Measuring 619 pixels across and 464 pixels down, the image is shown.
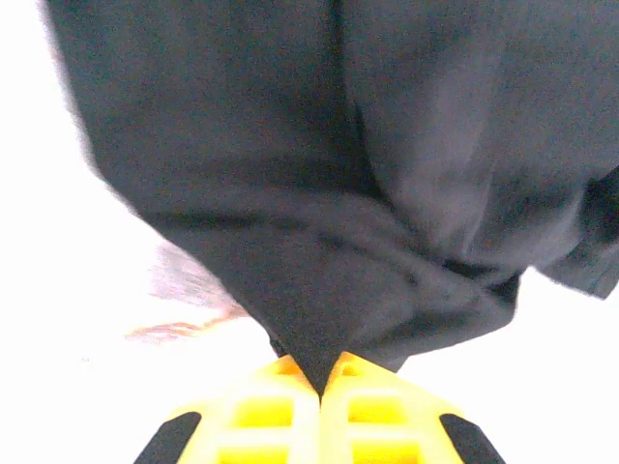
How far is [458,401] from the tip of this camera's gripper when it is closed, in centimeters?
10.9

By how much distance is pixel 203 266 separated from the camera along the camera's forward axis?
12.7 cm

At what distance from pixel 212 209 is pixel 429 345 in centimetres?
9.8

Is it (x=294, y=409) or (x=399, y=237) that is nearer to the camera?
(x=294, y=409)

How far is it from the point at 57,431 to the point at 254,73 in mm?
132

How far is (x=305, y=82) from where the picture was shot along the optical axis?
122 millimetres

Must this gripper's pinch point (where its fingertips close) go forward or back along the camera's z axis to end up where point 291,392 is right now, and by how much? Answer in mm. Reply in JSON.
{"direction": "back", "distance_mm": 22}

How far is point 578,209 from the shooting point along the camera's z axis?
14.1 centimetres

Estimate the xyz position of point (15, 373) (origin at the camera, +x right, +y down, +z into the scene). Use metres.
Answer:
(-0.095, 0.045, 0.119)

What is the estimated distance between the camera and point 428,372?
167mm

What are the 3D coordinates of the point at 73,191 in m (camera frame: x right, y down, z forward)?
(-0.081, -0.014, 0.127)

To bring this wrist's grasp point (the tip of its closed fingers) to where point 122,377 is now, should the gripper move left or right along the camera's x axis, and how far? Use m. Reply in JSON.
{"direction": "left", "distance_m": 0.067}

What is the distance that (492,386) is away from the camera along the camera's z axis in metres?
0.18

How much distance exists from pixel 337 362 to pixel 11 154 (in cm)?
12.4

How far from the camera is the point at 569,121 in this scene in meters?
0.13

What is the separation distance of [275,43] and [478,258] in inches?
4.10

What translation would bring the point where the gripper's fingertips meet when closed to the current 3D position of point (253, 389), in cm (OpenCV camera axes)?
(-1.3, -0.5, -2.1)

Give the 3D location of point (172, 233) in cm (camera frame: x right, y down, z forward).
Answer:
(-4.8, 0.0, 12.7)

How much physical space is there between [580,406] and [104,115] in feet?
0.83

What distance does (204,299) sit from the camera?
13.9 centimetres

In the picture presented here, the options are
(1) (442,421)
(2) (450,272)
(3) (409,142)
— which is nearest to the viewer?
(1) (442,421)

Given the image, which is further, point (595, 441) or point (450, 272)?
point (595, 441)

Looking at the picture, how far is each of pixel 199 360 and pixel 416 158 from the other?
0.337ft

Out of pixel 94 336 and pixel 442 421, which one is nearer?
pixel 442 421

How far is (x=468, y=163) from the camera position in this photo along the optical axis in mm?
127

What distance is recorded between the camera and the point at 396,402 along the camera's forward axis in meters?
0.07

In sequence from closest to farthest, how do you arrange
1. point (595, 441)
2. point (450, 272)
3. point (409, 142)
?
point (409, 142) → point (450, 272) → point (595, 441)
